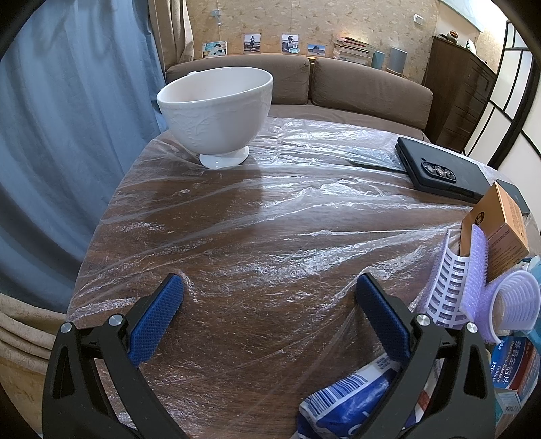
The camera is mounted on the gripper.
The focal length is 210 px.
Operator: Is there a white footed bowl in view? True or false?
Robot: True.
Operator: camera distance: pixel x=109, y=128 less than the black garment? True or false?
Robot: I'd need a view that shows the black garment, and this one doesn't.
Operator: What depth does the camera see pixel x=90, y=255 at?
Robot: Estimated at 11.5 cm.
